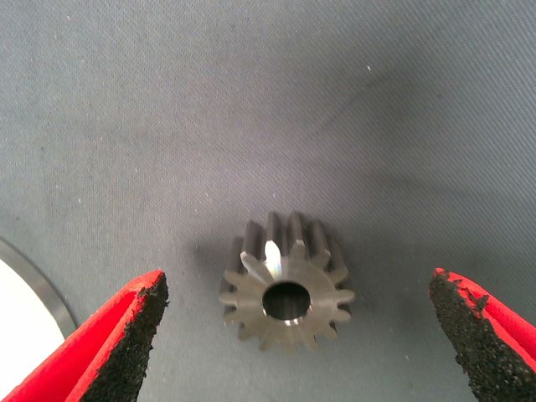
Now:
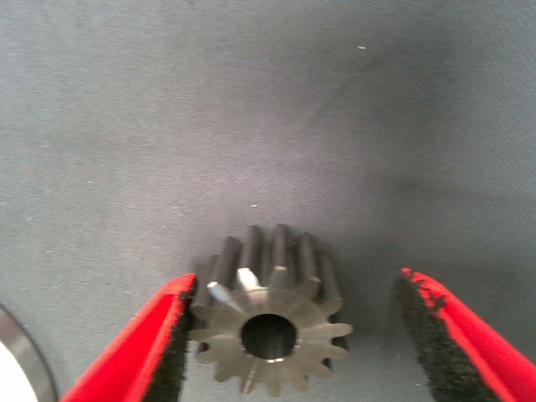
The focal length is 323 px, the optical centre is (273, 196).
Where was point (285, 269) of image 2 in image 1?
[303, 243]
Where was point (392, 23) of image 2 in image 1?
[393, 48]
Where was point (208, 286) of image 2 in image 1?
[240, 254]
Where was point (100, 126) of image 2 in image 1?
[147, 123]
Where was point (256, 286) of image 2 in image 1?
[279, 257]
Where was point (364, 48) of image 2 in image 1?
[370, 67]
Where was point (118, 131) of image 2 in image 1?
[163, 127]
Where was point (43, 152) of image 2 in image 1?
[97, 143]
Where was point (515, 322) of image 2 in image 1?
hidden
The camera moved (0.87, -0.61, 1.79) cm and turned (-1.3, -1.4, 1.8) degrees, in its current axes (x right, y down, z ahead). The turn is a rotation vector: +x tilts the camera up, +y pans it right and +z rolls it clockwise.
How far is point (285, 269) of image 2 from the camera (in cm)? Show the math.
Same point in image 1: (303, 243)
Lens distortion: small
With the camera's turn undone = (303, 243) rotated by (1.3, 1.4, -1.8) degrees = (312, 235)
Parallax in y = 235 - 269 = -34 px
Pixels from centre = 235 - 196 = 39 px
Depth = (focal length × move down - pixels from centre × move ahead) / parallax = (323 × (-0.61) - 39 × 1.79) / (-34) = (-197.03 - 69.81) / (-34) = -266.84 / (-34) = 7.8 cm
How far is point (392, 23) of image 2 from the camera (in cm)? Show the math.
Same point in image 1: (393, 48)
Lens distortion: small
With the camera's turn undone = (393, 48) rotated by (1.3, 1.4, -1.8) degrees = (398, 34)
Parallax in y = 34 - 23 = 11 px
Pixels from centre = 34 - 196 = -162 px
Depth = (focal length × move down - pixels from centre × move ahead) / parallax = (323 × (-0.61) - (-162) × 1.79) / 11 = (-197.03 - (-289.98)) / 11 = 92.95 / 11 = 8.5 cm
